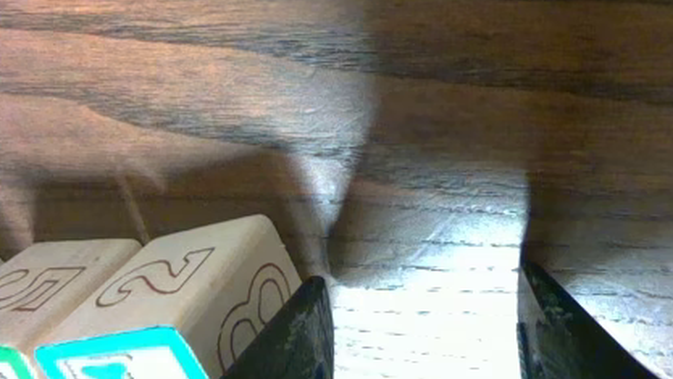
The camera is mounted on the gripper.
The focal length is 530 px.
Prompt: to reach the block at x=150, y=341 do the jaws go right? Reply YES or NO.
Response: NO

